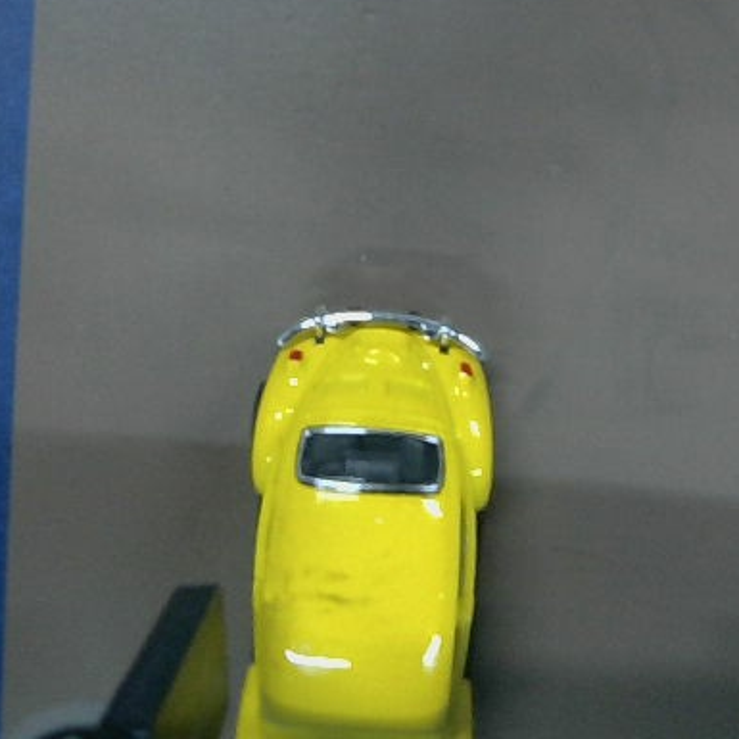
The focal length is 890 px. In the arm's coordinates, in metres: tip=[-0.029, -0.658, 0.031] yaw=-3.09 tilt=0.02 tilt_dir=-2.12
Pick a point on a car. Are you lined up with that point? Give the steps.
Car: pixel (371, 452)
Spot straight below the gripper: (480, 539)
Gap right in the image ≈ -0.020 m
Gap up in the image ≈ 0.030 m
Image right, in the arm's axes = (cos(yaw), sin(yaw)) = (cos(-3.09), sin(-3.09)) = (-0.999, -0.052)
Image up, in the arm's axes = (-sin(yaw), cos(yaw)) = (0.052, -0.999)
Move = gap right * image right + gap up * image up = -0.020 * (-0.999, -0.052) + 0.030 * (0.052, -0.999) = (0.022, -0.029) m
Target = tip + move = (-0.029, -0.658) + (0.022, -0.029) = (-0.007, -0.687) m
Length of the move = sqrt(0.022^2 + (-0.029)^2) = 0.036 m
Lined up (within 0.02 m)? 0.036 >= 0.02, so no
